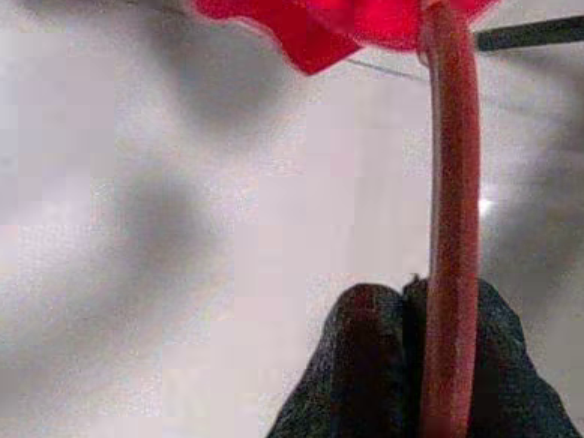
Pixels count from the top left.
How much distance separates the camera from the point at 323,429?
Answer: ~63 millimetres
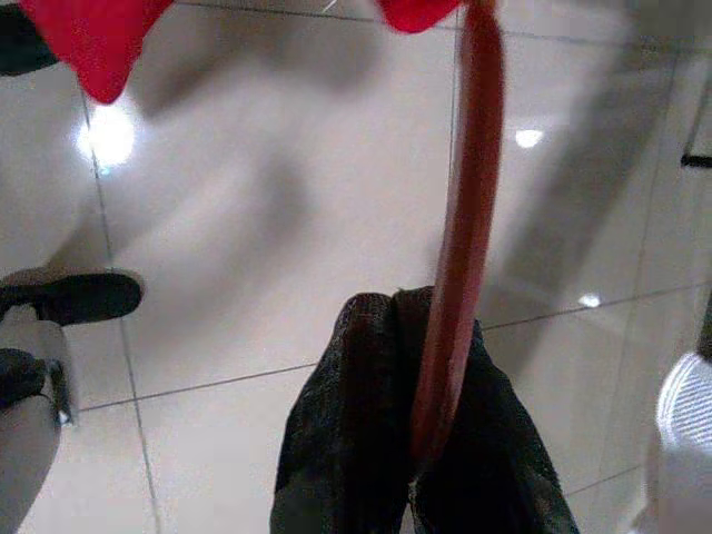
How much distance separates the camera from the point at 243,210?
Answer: ~641 millimetres
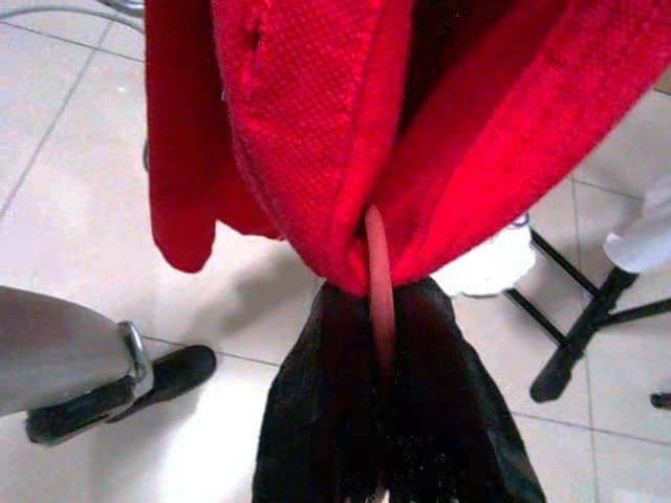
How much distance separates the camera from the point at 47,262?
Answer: ~707 millimetres
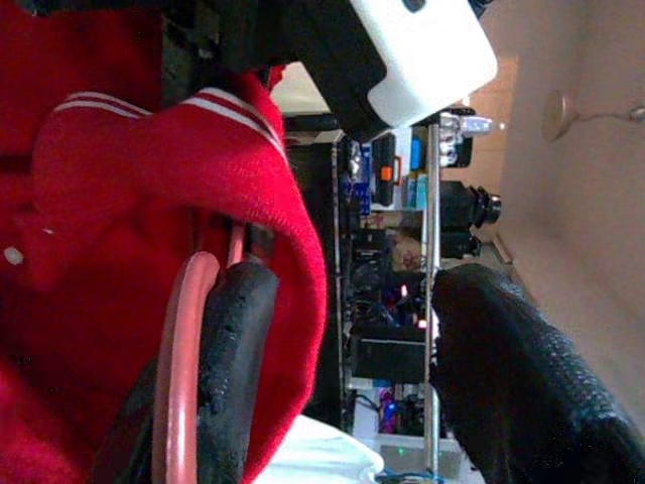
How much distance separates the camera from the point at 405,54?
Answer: ~80 millimetres
